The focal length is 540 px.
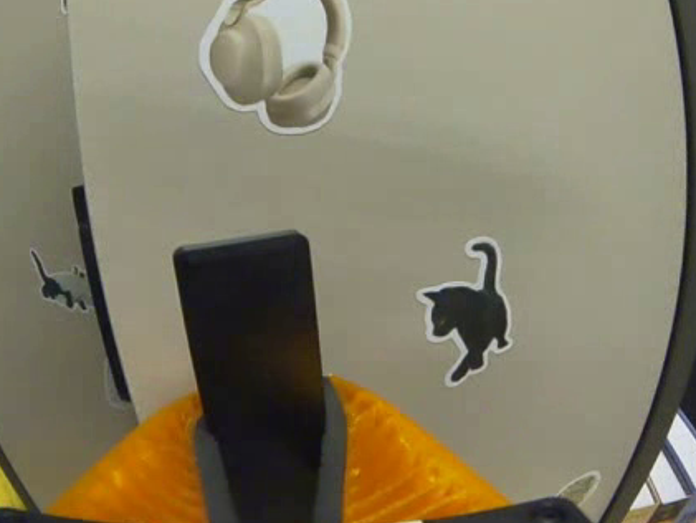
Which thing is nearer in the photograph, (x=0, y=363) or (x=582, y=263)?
(x=582, y=263)

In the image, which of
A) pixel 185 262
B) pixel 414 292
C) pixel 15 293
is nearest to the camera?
pixel 185 262

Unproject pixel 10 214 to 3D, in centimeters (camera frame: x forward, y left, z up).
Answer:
(22.7, 16.8, 1.9)

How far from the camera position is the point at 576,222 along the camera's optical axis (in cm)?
14.7

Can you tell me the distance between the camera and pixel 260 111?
0.123 metres

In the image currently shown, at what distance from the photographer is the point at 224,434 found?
0.118 m

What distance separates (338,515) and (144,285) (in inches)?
3.26

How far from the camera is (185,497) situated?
91mm

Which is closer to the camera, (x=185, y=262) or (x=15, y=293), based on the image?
(x=185, y=262)

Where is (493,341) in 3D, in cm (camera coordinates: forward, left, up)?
(15.9, -4.5, -2.9)

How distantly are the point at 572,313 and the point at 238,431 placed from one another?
10.6 centimetres

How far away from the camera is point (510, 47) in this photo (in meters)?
0.124

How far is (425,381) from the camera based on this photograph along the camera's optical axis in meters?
0.161

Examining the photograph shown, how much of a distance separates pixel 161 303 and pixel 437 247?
76mm

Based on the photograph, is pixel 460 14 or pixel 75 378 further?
pixel 75 378

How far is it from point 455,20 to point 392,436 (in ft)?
0.375

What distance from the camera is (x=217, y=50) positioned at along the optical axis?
4.54 inches

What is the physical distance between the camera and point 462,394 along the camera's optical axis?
0.165 metres

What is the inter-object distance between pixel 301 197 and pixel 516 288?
0.233 feet

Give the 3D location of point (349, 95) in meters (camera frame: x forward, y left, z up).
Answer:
(0.125, -0.001, 0.046)

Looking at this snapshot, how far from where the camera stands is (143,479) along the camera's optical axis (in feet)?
0.312

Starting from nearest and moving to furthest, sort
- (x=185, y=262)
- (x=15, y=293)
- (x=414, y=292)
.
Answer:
(x=185, y=262)
(x=414, y=292)
(x=15, y=293)
